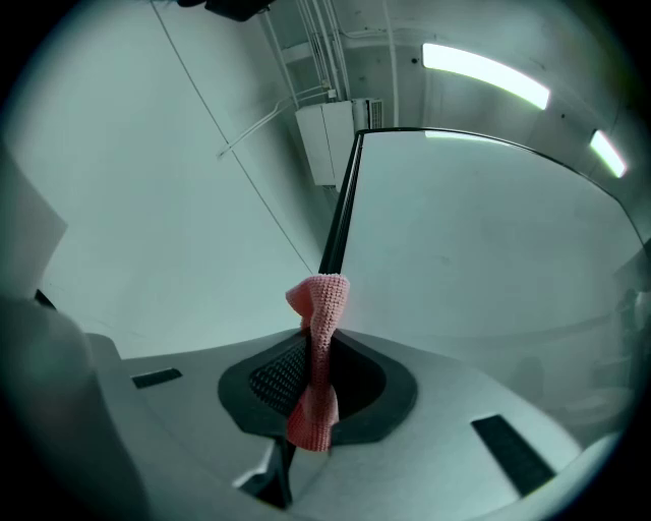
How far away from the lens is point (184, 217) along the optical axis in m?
0.644

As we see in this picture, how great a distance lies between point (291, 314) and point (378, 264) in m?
1.953

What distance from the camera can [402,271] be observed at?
120 millimetres

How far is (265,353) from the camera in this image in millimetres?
66

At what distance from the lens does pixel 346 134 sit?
1.199 m

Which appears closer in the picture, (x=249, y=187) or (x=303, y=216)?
(x=249, y=187)

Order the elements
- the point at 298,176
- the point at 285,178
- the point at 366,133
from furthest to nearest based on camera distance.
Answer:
the point at 298,176, the point at 285,178, the point at 366,133

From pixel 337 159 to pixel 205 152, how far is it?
1.207 meters

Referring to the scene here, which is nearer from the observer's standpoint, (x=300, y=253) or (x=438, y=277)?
(x=438, y=277)

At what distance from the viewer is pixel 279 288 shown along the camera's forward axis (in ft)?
5.186

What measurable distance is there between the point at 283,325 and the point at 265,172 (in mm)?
1621

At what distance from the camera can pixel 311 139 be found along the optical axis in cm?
130.6

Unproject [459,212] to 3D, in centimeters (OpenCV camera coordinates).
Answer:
(14.7, -4.8, 13.0)

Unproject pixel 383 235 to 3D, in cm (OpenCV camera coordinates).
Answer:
(5.9, -2.0, 14.2)

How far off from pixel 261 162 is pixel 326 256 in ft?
4.548

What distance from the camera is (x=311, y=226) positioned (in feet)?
7.517

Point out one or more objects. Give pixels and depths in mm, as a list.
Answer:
- pink knitted cloth (320, 341): 86 mm

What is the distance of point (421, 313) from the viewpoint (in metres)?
0.099
